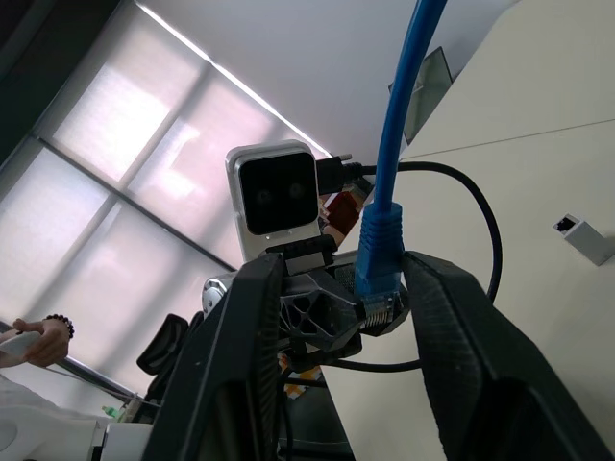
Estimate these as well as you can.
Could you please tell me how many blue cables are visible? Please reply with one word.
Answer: One
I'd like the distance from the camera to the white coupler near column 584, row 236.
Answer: approx. 9.5 in
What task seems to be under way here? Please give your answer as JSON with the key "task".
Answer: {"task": "plugging a network cable into a coupler"}
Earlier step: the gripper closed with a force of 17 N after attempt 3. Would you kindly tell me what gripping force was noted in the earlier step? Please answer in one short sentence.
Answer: The gripping force noted was 17 N.
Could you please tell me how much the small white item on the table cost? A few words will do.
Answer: Can't tell from the photo.
